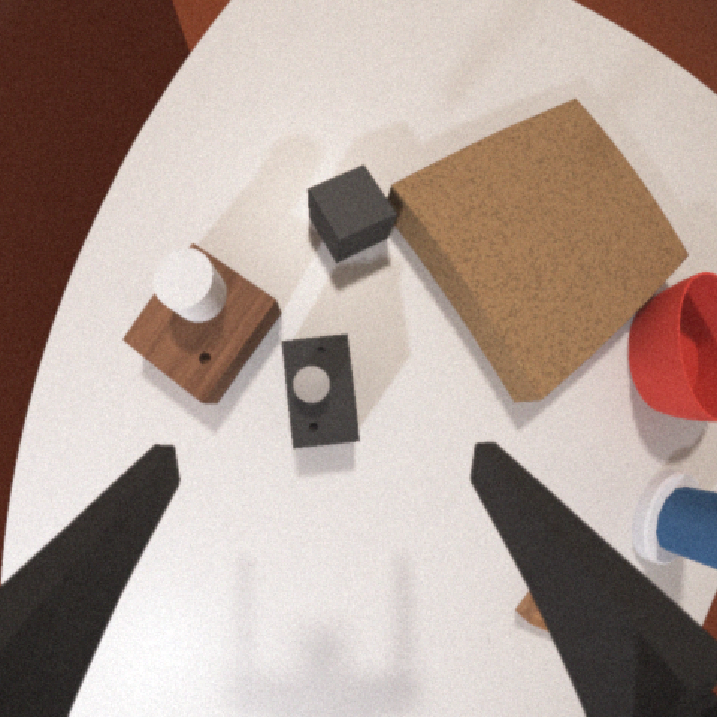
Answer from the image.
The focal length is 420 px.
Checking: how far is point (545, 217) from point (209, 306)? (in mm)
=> 248
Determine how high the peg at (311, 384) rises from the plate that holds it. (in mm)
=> 17
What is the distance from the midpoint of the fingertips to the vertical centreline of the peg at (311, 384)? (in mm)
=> 33
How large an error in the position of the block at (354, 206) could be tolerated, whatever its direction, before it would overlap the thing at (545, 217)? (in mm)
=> 10
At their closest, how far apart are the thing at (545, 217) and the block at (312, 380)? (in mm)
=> 86
